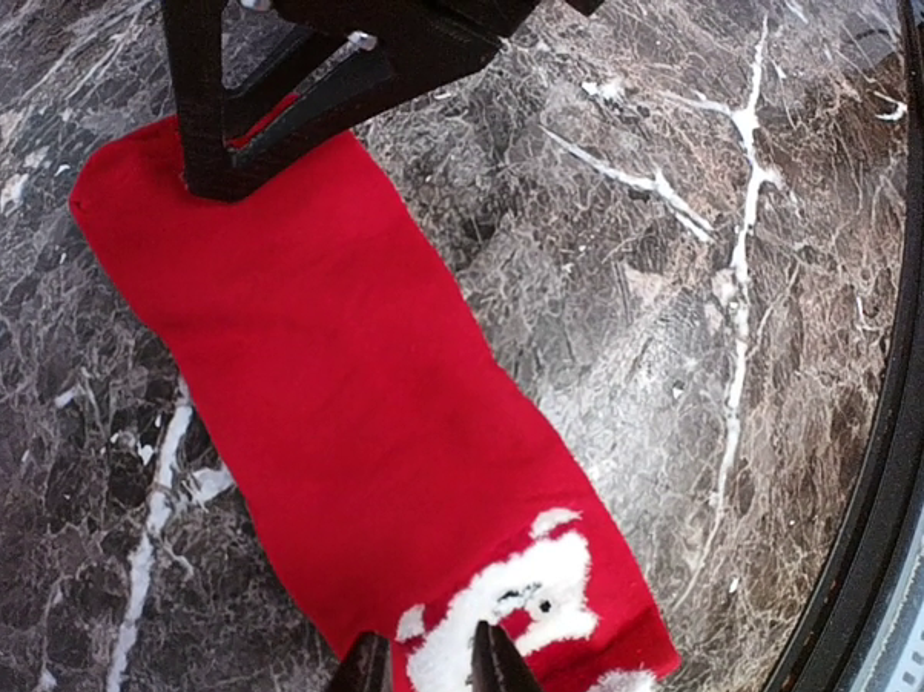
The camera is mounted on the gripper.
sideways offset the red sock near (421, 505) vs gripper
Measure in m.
0.002 m to the left
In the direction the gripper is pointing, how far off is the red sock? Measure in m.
0.044 m
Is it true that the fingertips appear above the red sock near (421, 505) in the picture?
no
